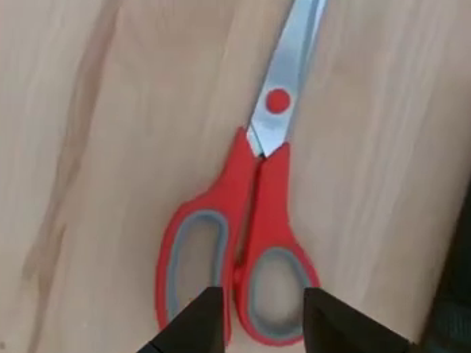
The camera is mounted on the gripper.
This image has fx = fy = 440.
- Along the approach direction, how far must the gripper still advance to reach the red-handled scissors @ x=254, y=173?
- 3.5 inches.
